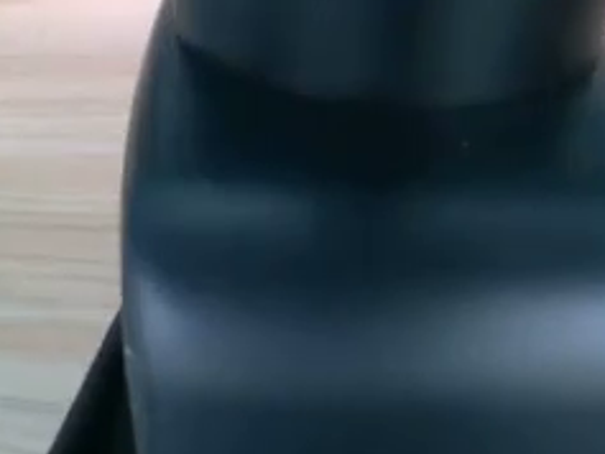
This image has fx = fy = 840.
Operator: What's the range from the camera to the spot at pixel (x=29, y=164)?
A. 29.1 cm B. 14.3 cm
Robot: A
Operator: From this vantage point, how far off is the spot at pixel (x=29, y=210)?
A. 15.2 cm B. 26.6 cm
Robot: B
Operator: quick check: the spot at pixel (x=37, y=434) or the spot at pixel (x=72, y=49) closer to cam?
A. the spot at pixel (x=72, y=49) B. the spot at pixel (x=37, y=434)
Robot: B
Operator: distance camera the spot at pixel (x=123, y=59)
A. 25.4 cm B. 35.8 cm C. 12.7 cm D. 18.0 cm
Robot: B
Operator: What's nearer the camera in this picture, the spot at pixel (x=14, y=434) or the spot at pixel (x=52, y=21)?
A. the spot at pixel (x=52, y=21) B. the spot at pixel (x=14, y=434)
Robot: B
